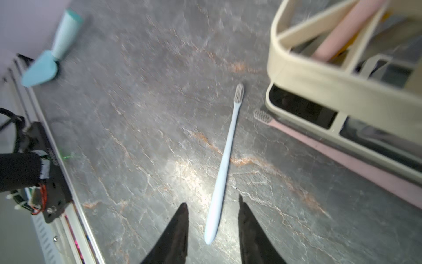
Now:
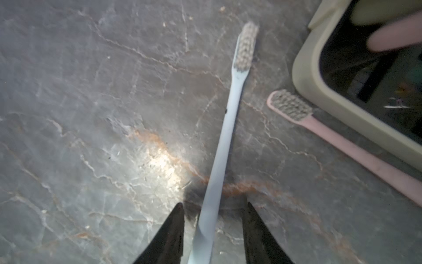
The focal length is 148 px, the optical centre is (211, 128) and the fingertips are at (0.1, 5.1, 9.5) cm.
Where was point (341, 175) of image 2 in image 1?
[300, 153]
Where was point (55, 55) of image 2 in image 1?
[164, 103]
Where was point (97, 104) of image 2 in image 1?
[178, 122]
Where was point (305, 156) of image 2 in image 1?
[277, 143]
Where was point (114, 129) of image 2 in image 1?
[185, 133]
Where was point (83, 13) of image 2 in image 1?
[177, 86]
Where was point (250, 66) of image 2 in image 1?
[242, 101]
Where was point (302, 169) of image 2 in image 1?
[277, 150]
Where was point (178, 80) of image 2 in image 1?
[213, 109]
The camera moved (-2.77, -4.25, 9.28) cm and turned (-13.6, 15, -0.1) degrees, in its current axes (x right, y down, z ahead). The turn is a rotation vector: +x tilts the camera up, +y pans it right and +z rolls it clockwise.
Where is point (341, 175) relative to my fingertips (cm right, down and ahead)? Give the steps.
Same point in image 1: (300, 153)
Lens distortion: small
Without the rotation = (300, 153) rotated by (13.6, -15, 0.1) degrees = (253, 117)
Disparity in x = 253 - 341 = -88 px
Pixels from centre = 253 - 211 = 42 px
Depth = (focal length · move right - pixels from centre · move ahead) / disparity = (148 · (-2.77) - 42 · 9.28) / (-88) = (-409.96 - 389.76) / (-88) = -799.72 / (-88) = 9.1 cm
Right of the camera ≈ 7.9 cm
Down from the camera ≈ 2.7 cm
Offset = (right, down, depth) - fingertips = (7.9, 2.7, 9.1) - (0.1, 5.1, 9.5) = (7.8, -2.4, -0.4) cm
If I closed now, would that point be between the fingertips? no
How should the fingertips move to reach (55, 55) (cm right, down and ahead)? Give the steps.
Same point in image 1: (164, 103)
Lens distortion: small
Without the rotation = (164, 103) rotated by (13.6, -15, 0.1) degrees = (110, 58)
Disparity in x = 110 - 55 = 55 px
Pixels from centre = 110 - 211 = -101 px
Depth = (focal length · move right - pixels from centre · move ahead) / disparity = (148 · (-2.77) - (-101) · 9.28) / 55 = (-409.96 - (-937.28)) / 55 = 527.32 / 55 = 9.6 cm
Right of the camera ≈ -10.2 cm
Down from the camera ≈ -4.4 cm
Offset = (right, down, depth) - fingertips = (-10.2, -4.4, 9.6) - (0.1, 5.1, 9.5) = (-10.3, -9.5, 0.1) cm
If I closed now, would that point be between the fingertips? no
